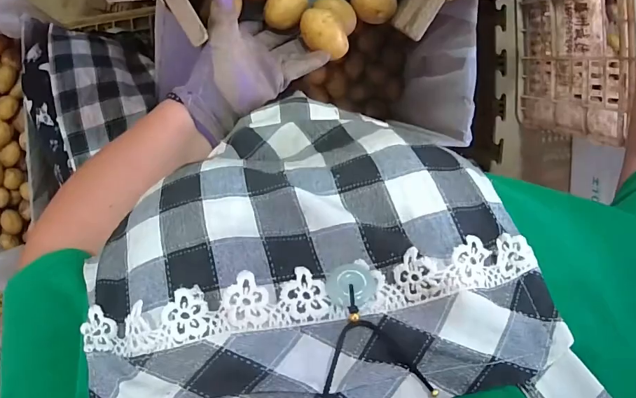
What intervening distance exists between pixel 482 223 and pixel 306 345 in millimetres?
108

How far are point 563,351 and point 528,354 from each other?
1.7cm

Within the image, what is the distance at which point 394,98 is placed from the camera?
807 mm

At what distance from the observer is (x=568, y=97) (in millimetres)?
571

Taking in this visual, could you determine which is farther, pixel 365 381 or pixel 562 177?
pixel 562 177

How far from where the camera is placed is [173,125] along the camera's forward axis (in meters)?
0.328

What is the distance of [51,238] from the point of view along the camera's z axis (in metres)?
0.262

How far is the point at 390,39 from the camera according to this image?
2.543 feet

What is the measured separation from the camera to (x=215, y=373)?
0.167 meters

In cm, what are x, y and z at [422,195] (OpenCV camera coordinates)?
(5.6, -0.1, 22.6)

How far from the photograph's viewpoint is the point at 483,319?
181mm

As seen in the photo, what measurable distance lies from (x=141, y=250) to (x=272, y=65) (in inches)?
9.56

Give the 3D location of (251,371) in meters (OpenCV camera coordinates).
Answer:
(-0.027, 0.073, 0.168)

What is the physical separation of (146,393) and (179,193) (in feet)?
0.382

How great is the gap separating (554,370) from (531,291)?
0.136 feet

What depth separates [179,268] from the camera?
0.674ft

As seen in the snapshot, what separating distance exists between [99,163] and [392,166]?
0.216 metres

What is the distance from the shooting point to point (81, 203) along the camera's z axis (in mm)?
280

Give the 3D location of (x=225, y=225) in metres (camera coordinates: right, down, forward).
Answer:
(-0.047, 0.014, 0.219)
